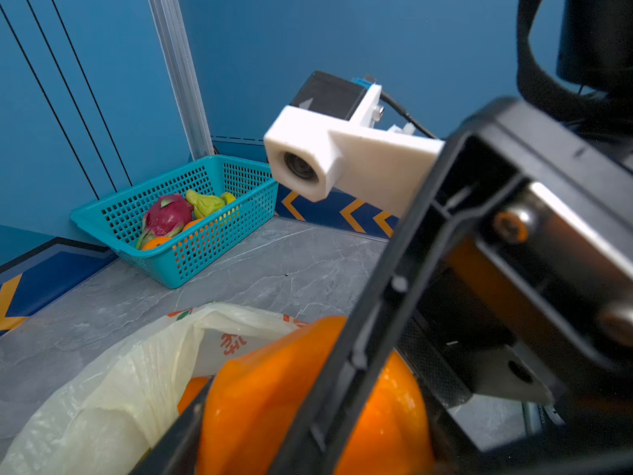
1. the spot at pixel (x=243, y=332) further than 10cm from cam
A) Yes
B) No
A)
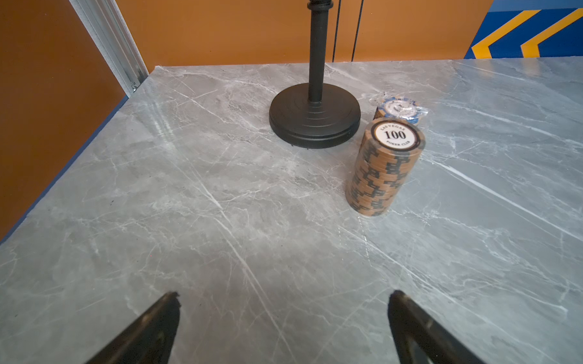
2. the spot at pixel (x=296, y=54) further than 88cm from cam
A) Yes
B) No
B)
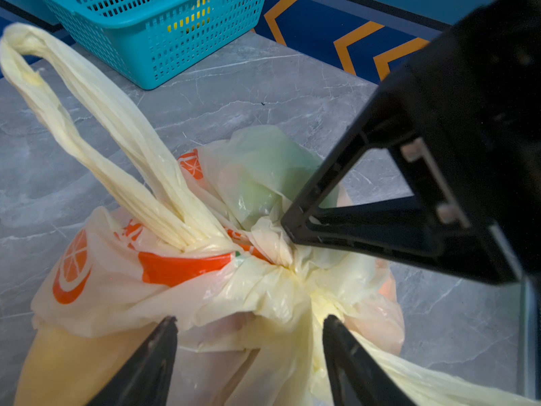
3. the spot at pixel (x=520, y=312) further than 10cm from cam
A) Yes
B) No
A)
